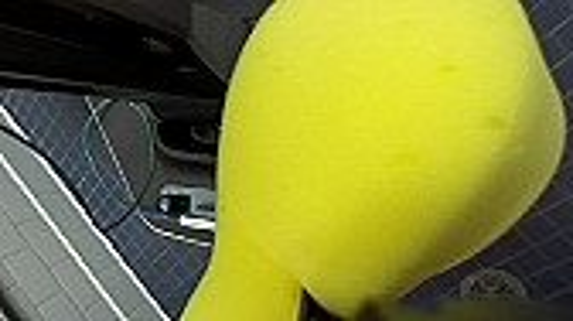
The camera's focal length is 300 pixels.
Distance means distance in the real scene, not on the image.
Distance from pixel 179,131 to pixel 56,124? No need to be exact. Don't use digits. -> Seven hundred eighty-three millimetres
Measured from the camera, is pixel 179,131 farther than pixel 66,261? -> No
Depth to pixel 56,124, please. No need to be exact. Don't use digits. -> Nine hundred eighty millimetres
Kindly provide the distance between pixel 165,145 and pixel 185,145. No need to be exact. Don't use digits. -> Thirty millimetres
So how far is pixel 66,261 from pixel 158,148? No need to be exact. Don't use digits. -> Six hundred seventy millimetres
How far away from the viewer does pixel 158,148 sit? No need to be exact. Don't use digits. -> Four hundred sixty-three millimetres
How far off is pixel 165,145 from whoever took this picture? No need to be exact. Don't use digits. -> Four hundred thirty-three millimetres
